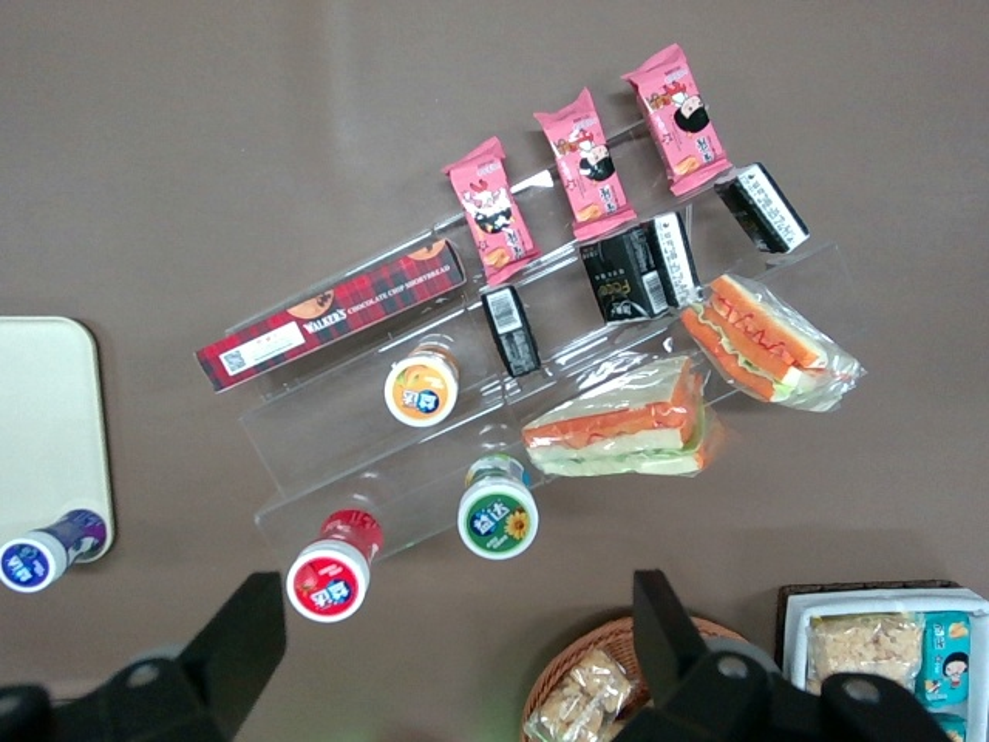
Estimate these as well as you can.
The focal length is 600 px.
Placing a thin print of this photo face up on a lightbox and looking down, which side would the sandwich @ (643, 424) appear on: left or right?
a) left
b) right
b

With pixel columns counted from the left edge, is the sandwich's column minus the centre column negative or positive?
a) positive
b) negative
a

